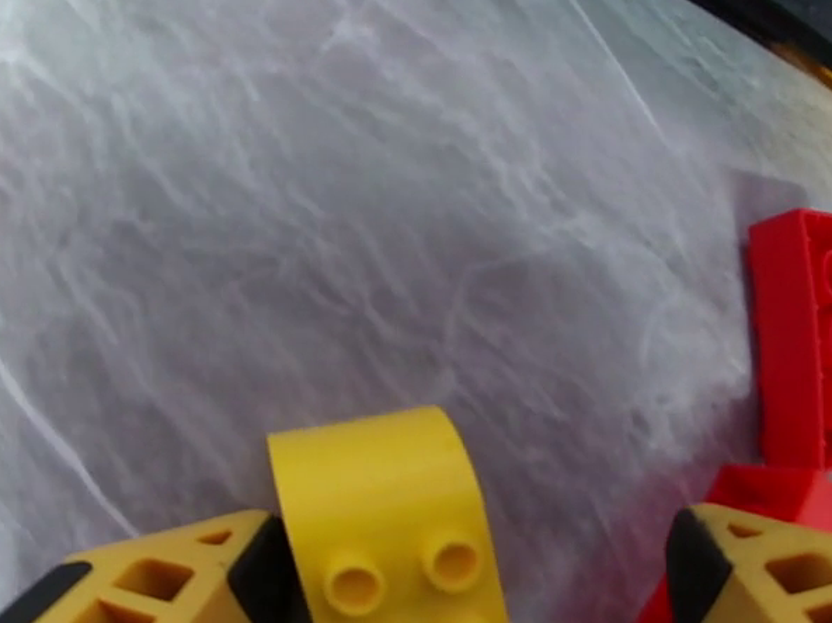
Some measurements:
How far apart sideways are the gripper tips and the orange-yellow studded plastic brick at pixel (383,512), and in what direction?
1.6 cm to the left
